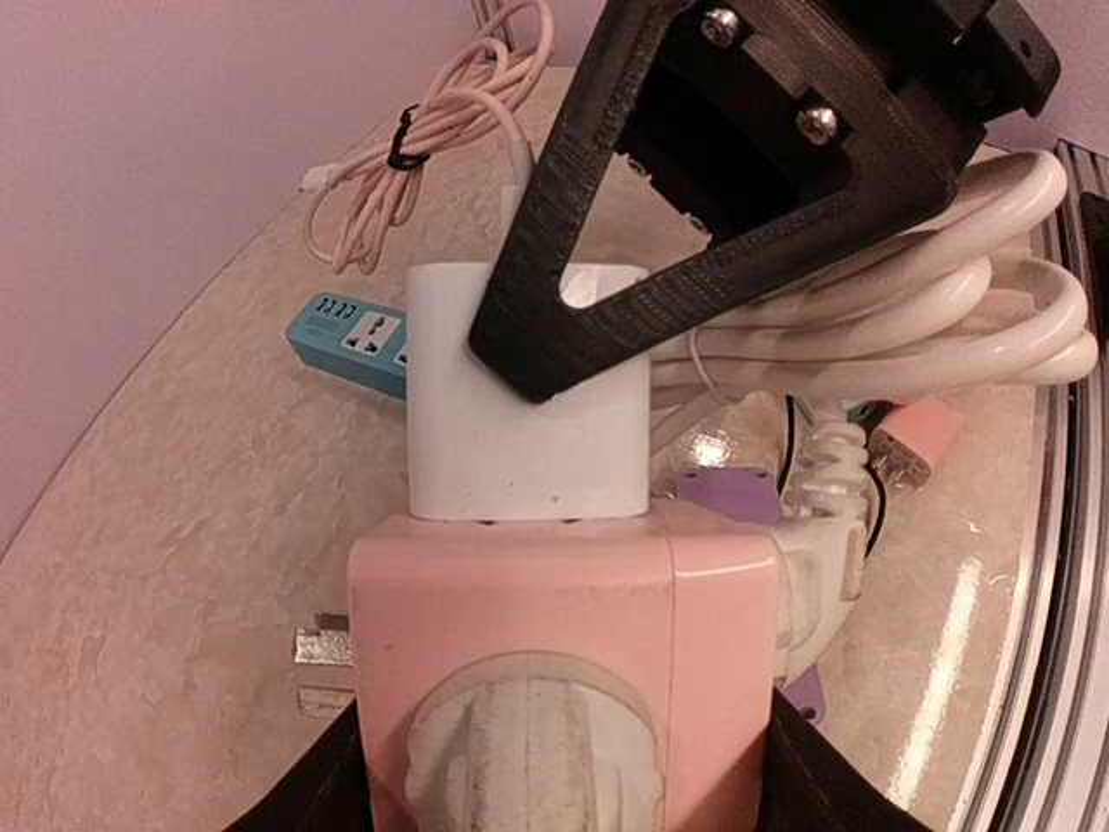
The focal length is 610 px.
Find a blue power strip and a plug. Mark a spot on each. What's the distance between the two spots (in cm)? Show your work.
Blue power strip: at (352, 338), depth ≈ 40.4 cm
Plug: at (910, 441), depth ≈ 29.7 cm
Difference in the image plane ≈ 34.0 cm
Depth difference = 40.4 - 29.7 = 10.7 cm
Total distance = √(difference in the image plane² + depth difference²) = √(34.0² + 10.7²) = 35.6 cm
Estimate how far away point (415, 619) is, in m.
0.08
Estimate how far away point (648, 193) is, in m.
0.49
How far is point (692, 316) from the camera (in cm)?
9.1
